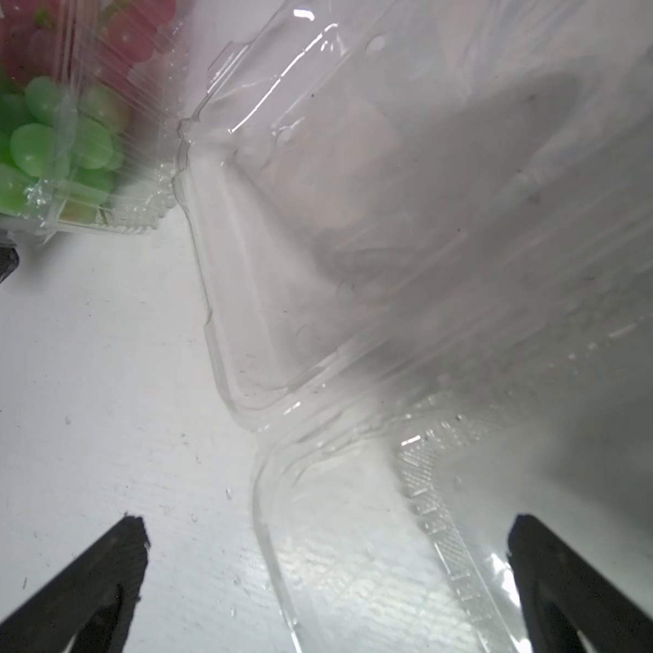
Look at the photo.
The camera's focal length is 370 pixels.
* **the container @ (522, 211) along-axis offset from the gripper tips:** 5.6 cm
* **wrist-cam end effector alignment to the container @ (522, 211):** Right: 6.0 cm and up: 6.6 cm
